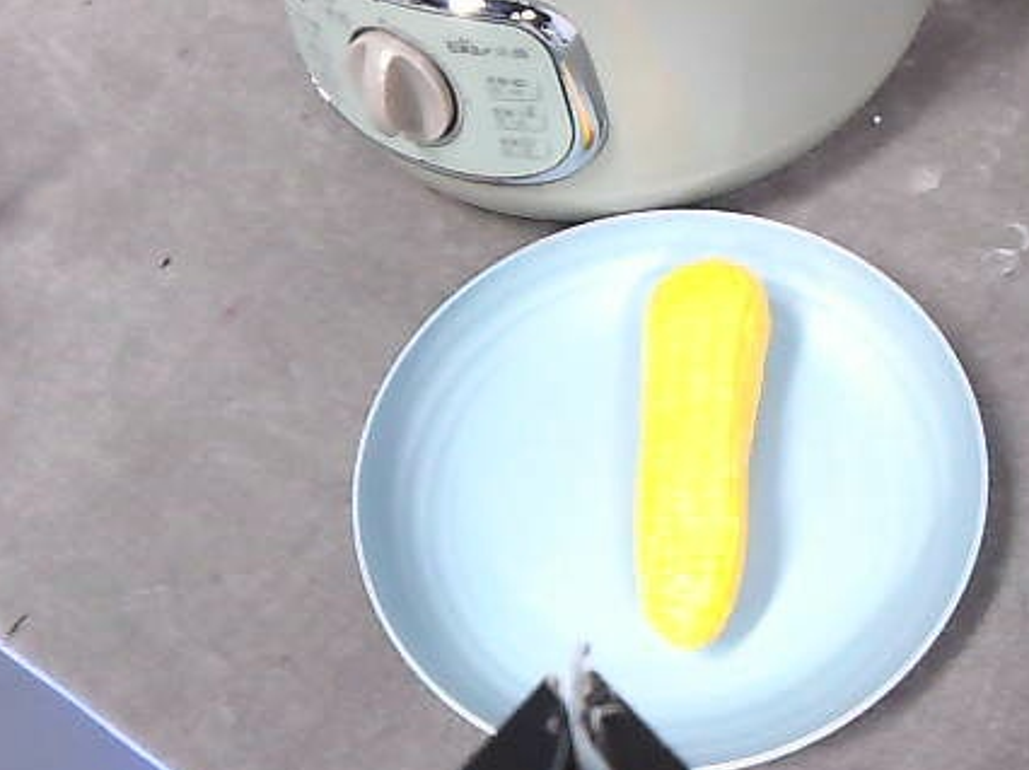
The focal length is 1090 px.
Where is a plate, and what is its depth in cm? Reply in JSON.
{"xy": [493, 479], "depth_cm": 37.0}
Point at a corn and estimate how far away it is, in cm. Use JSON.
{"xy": [708, 310], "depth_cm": 34.5}
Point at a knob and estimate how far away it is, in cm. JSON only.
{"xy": [407, 97], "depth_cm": 34.3}
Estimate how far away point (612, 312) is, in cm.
39.0
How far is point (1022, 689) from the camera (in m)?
0.317
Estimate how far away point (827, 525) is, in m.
0.343
